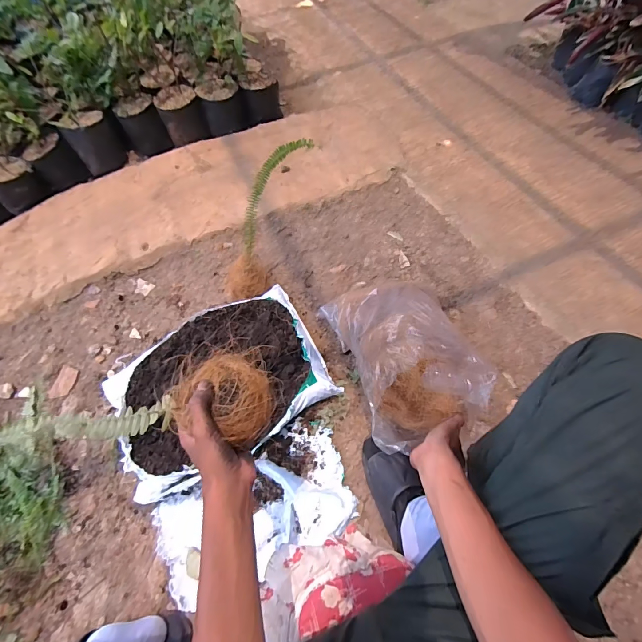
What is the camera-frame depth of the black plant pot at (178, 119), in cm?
130.2
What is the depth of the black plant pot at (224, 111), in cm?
130.2
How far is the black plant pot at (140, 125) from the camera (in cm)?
130.6
